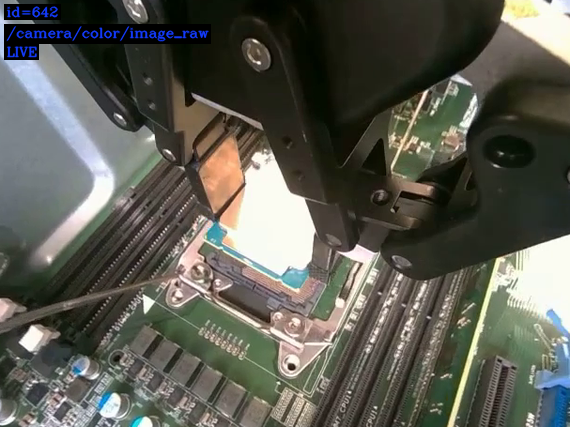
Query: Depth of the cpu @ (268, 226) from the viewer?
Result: ~14.7 centimetres.
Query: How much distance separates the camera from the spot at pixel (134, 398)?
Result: ~13.8 centimetres.
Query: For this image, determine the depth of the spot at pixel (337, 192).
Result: ~9.3 centimetres.
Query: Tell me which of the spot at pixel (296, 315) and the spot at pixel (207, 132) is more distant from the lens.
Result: The spot at pixel (296, 315).
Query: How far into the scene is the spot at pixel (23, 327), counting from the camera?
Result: ~13.8 centimetres.
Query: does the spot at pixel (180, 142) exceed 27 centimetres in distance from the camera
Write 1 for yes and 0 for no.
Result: 0
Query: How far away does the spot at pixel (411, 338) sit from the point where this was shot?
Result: ~14.2 centimetres.
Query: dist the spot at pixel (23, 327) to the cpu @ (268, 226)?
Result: ~10.0 centimetres.
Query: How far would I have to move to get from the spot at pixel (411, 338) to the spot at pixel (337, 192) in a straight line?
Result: ~8.1 centimetres.
